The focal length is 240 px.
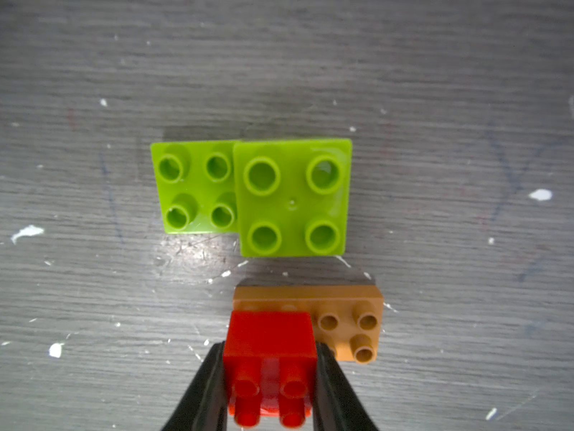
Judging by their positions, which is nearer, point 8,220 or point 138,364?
point 8,220

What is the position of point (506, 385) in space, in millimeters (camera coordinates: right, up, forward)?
(108, -78, 122)

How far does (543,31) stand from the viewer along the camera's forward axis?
0.08m

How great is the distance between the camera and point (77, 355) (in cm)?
11.8

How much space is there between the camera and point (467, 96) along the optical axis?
0.273 ft

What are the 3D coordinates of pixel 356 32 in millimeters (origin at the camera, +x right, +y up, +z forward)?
(22, 54, 78)

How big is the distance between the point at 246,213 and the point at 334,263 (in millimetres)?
52

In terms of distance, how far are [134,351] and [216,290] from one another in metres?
0.06

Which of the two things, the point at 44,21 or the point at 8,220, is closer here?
the point at 44,21

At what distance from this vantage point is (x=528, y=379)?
0.12m

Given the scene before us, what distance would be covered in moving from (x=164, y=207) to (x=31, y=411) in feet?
0.52

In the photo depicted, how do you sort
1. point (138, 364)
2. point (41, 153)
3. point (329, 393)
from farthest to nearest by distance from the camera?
point (138, 364) → point (41, 153) → point (329, 393)

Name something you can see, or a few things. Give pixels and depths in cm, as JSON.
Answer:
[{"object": "brown brick", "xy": [348, 321], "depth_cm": 10.0}, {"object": "red lego brick", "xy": [271, 343], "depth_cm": 8.3}]

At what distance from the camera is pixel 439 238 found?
0.10 m

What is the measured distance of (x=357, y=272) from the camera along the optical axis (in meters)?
0.10

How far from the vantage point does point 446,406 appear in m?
0.13

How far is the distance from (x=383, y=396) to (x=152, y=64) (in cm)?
17.0

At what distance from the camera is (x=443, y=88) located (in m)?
0.08
